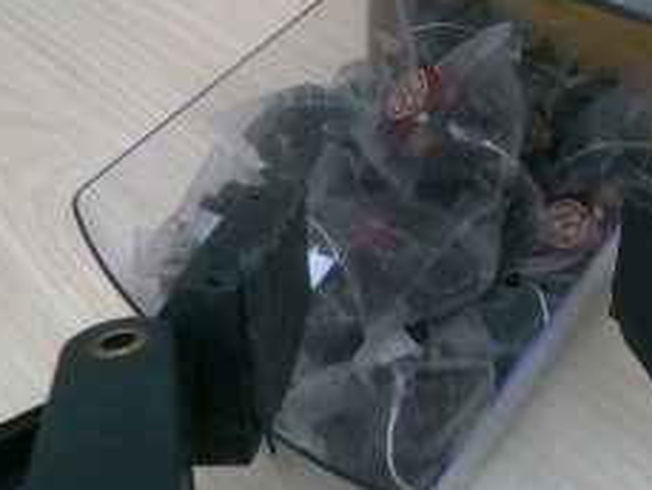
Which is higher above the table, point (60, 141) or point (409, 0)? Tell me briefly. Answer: Point (409, 0) is higher.
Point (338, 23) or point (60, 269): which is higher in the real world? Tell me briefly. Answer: Point (338, 23) is higher.
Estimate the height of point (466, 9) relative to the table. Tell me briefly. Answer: It's 77 mm up.
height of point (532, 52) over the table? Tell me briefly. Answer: Its height is 64 mm.
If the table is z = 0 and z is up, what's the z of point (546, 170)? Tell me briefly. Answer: Its height is 52 mm.
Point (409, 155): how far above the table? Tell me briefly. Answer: It's 72 mm up.
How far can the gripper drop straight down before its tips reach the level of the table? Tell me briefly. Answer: The drop is 105 mm.
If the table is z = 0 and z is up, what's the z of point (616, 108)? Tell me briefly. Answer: It's 65 mm up.
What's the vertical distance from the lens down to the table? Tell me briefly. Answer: The camera is at 191 mm.
